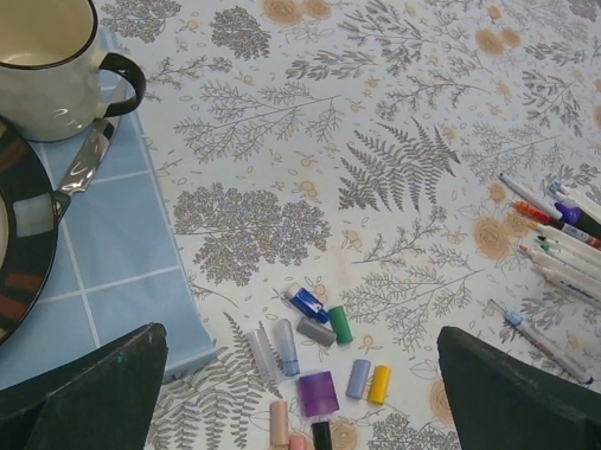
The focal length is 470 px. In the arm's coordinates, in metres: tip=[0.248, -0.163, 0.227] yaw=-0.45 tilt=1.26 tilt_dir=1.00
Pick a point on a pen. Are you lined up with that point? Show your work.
Pen: at (571, 367)
Where the gripper would land if lowered straight down: (207, 402)
Error right in the picture ≈ 0.343 m
Error up in the picture ≈ 0.045 m
Picture right, in the arm's axes = (cos(yaw), sin(yaw)) = (cos(-0.45), sin(-0.45)) = (0.900, -0.435)
Picture up, in the arm's axes = (-sin(yaw), cos(yaw)) = (0.435, 0.900)
Move = error right · picture right + error up · picture up = 0.343 · (0.900, -0.435) + 0.045 · (0.435, 0.900) = (0.328, -0.109) m
Goal = tip + move = (0.248, -0.163) + (0.328, -0.109) = (0.576, -0.272) m
Length of the move = √(0.328² + (-0.109)²) = 0.346 m
Lined up (within 0.02 m)? 0.346 ≥ 0.02, so no
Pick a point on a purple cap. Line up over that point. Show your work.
Purple cap: at (317, 387)
Where the gripper would land if lowered straight down: (207, 402)
Error right in the picture ≈ 0.078 m
Error up in the picture ≈ 0.012 m
Picture right, in the arm's axes = (cos(yaw), sin(yaw)) = (cos(-0.45), sin(-0.45)) = (0.900, -0.435)
Picture up, in the arm's axes = (-sin(yaw), cos(yaw)) = (0.435, 0.900)
Move = error right · picture right + error up · picture up = 0.078 · (0.900, -0.435) + 0.012 · (0.435, 0.900) = (0.075, -0.023) m
Goal = tip + move = (0.248, -0.163) + (0.075, -0.023) = (0.323, -0.186) m
Length of the move = √(0.075² + (-0.023)²) = 0.078 m
Lined up before the move (within 0.02 m)? 0.078 ≥ 0.02, so no
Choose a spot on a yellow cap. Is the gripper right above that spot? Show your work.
Yellow cap: at (377, 394)
Where the gripper would land if lowered straight down: (207, 402)
Error right in the picture ≈ 0.131 m
Error up in the picture ≈ 0.010 m
Picture right, in the arm's axes = (cos(yaw), sin(yaw)) = (cos(-0.45), sin(-0.45)) = (0.900, -0.435)
Picture up, in the arm's axes = (-sin(yaw), cos(yaw)) = (0.435, 0.900)
Move = error right · picture right + error up · picture up = 0.131 · (0.900, -0.435) + 0.010 · (0.435, 0.900) = (0.122, -0.048) m
Goal = tip + move = (0.248, -0.163) + (0.122, -0.048) = (0.370, -0.211) m
Length of the move = √(0.122² + (-0.048)²) = 0.131 m
Lined up (within 0.02 m)? 0.131 ≥ 0.02, so no
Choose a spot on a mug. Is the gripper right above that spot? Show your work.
Mug: at (2, 24)
Where the gripper would land if lowered straight down: (207, 402)
Error right in the picture ≈ -0.167 m
Error up in the picture ≈ 0.240 m
Picture right, in the arm's axes = (cos(yaw), sin(yaw)) = (cos(-0.45), sin(-0.45)) = (0.900, -0.435)
Picture up, in the arm's axes = (-sin(yaw), cos(yaw)) = (0.435, 0.900)
Move = error right · picture right + error up · picture up = -0.167 · (0.900, -0.435) + 0.240 · (0.435, 0.900) = (-0.046, 0.289) m
Goal = tip + move = (0.248, -0.163) + (-0.046, 0.289) = (0.202, 0.126) m
Length of the move = √((-0.046)² + 0.289²) = 0.293 m
Lined up (within 0.02 m)? 0.293 ≥ 0.02, so no
